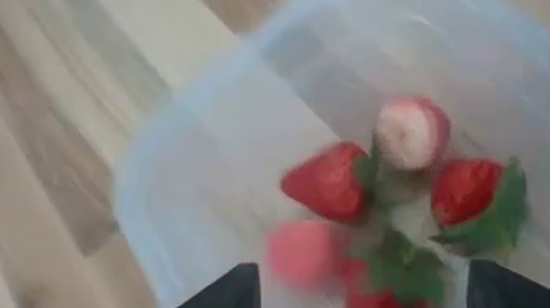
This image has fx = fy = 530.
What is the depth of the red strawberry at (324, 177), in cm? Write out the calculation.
True size ≈ 2.6 cm
Edge pixels: (324, 150), (324, 215)
Size in pixels = 215 - 150 = 65 px
Distance from the camera = focal length · true size / size in pixels = 530 · 2.6 / 65 = 21.2 cm
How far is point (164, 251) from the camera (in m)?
0.151
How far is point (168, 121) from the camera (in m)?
0.165
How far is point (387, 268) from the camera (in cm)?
18.7
